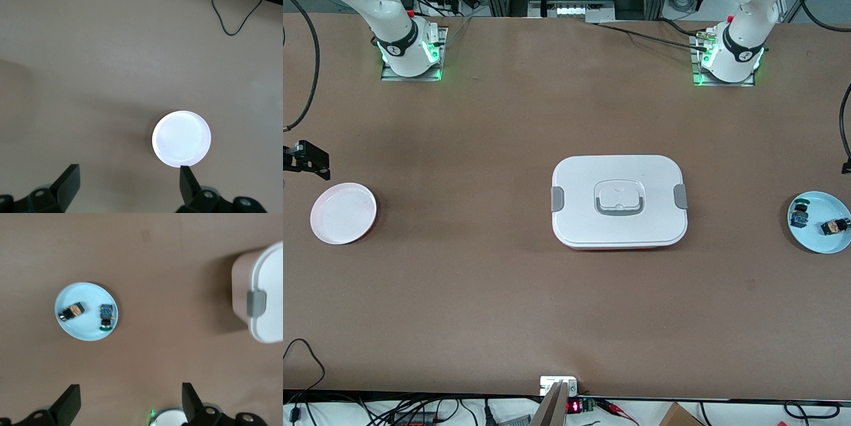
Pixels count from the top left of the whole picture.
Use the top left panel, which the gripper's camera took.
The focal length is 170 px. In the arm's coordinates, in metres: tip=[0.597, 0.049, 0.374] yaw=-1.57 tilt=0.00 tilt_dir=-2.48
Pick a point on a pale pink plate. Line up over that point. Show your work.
Pale pink plate: pixel (181, 139)
Going straight down, the gripper lands at: (137, 112)
Gap right in the picture ~ 0.139 m
Gap up in the picture ~ -0.089 m
Picture right, in the arm's axes = (cos(yaw), sin(yaw)) = (cos(-1.57), sin(-1.57)) = (0.001, -1.000)
Picture up, in the arm's axes = (-sin(yaw), cos(yaw)) = (1.000, 0.001)
Move = gap right * picture right + gap up * picture up = 0.139 * (0.001, -1.000) + (-0.089) * (1.000, 0.001) = (-0.089, -0.139) m
New position = tip + move = (0.597, 0.049) + (-0.089, -0.139) = (0.508, -0.090) m
Length of the move = sqrt((-0.089)**2 + (-0.139)**2) = 0.165 m
Already lined up (within 0.02 m)? 0.165 >= 0.02, so no
